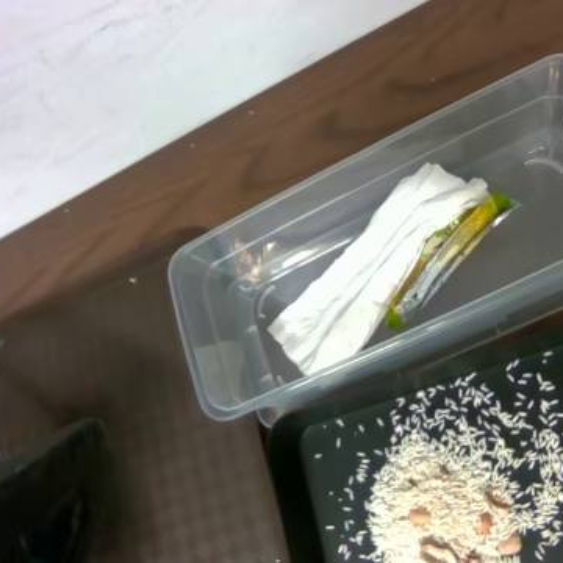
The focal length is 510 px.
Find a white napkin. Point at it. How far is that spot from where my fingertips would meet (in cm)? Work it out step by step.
Where the fingertips would meet: at (354, 465), depth ≈ 9.5 cm
White napkin: at (322, 327), depth ≈ 41.1 cm
Ahead = object depth - fingertip depth = 41.1 - 9.5 = 31.6 cm
Right of the fingertips ≈ -2.6 cm
Down from the fingertips ≈ 0.4 cm
Straight-line distance = sqrt(ahead^2 + right^2 + down^2) = sqrt(31.6^2 + (-2.6)^2 + 0.4^2) = 31.7 cm
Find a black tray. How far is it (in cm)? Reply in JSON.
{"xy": [308, 476], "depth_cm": 40.0}
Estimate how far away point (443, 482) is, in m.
0.369
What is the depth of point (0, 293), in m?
0.554
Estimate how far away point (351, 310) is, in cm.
39.8
